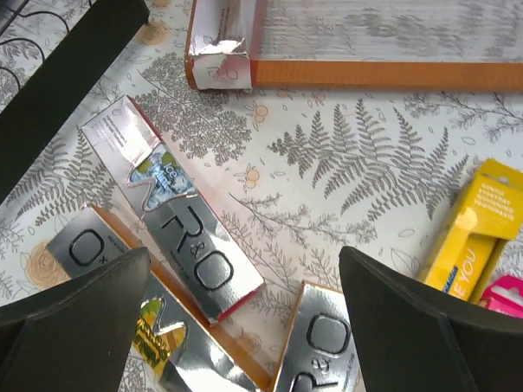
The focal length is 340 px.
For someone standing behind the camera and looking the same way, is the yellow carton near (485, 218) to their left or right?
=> right
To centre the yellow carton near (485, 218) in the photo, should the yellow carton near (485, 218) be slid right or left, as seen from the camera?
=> left
